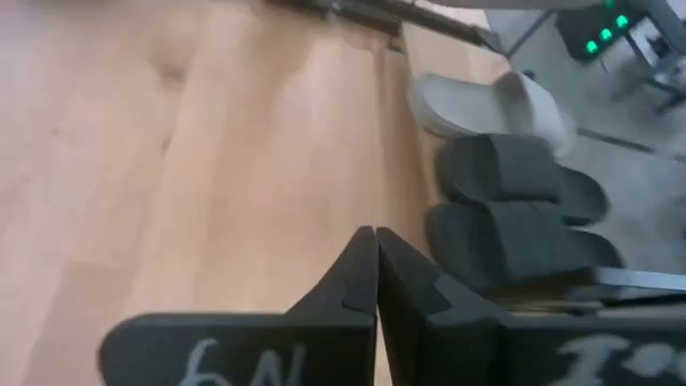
Q: Point (556, 44) is how far from the camera?
A: 161.1cm
B: 286.2cm
C: 90.7cm
D: 51.0cm
A: B
Q: in the picture how much farther away point (630, 104) is than point (103, 158)
A: 2176.8cm
B: 252.7cm
C: 1061.8cm
D: 518.0cm
A: B
Q: depth of point (31, 193)
A: 53.5cm
B: 14.3cm
C: 103.5cm
D: 27.6cm
A: D
Q: Check which of point (515, 243) and point (645, 86) is farther from the camera.
A: point (645, 86)
B: point (515, 243)
A: A
Q: what is distance of point (426, 73) to the camera
A: 13.6cm
B: 42.6cm
C: 24.1cm
A: B
